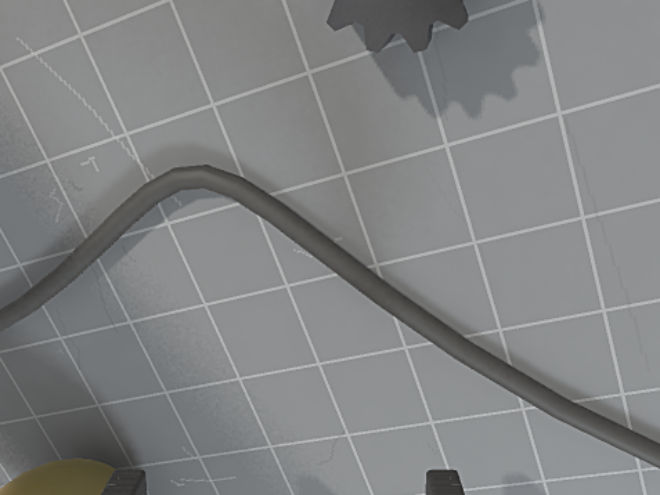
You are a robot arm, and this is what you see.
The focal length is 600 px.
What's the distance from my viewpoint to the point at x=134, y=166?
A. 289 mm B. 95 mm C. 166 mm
C
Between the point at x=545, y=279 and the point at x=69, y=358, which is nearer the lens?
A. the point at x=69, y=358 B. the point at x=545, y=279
B
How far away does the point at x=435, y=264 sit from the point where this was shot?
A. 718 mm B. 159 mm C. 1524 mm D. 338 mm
B
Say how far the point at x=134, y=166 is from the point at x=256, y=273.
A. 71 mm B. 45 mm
B
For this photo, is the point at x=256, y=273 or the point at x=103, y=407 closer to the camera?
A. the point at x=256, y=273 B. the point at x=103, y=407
A
